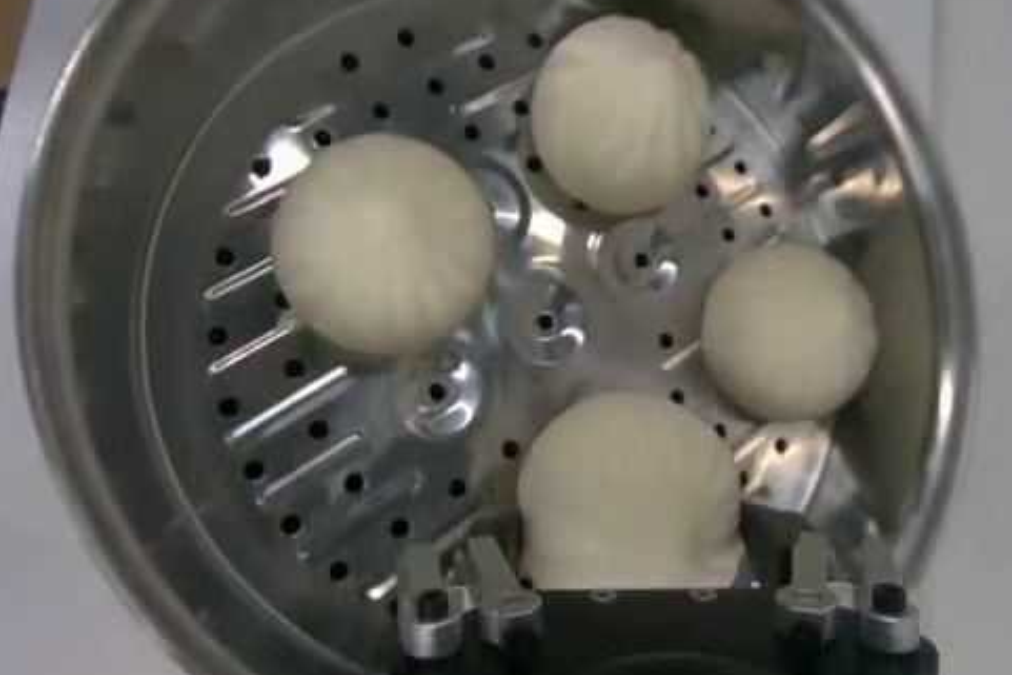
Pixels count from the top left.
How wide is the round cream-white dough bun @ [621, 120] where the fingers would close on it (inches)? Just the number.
2.7
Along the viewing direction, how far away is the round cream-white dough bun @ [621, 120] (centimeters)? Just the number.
25.6
